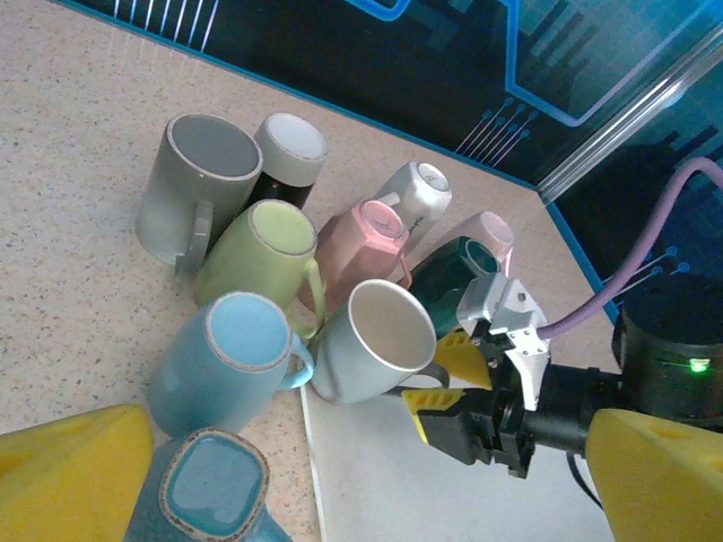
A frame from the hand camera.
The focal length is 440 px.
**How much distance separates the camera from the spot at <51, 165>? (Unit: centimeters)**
Around 38.3 cm

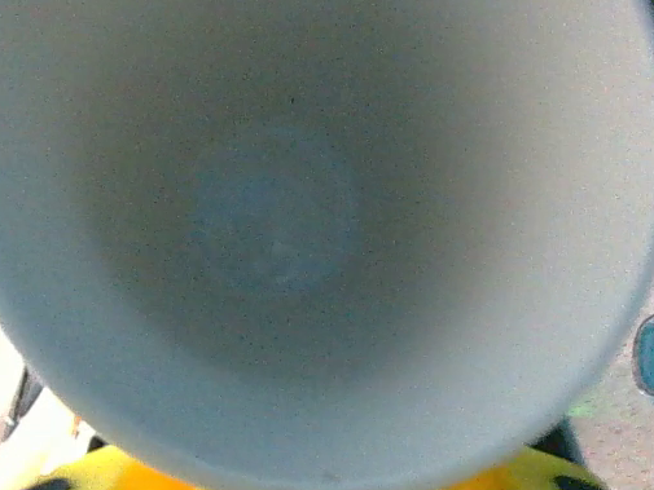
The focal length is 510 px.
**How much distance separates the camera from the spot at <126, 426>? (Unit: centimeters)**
Around 5.0 cm

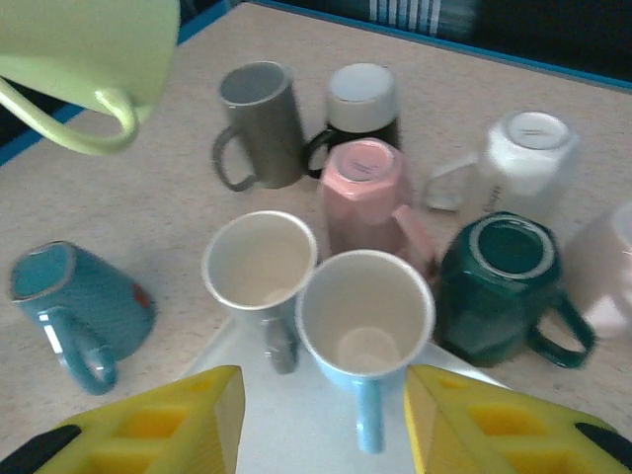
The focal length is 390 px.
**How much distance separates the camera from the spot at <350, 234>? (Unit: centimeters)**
Around 31.8 cm

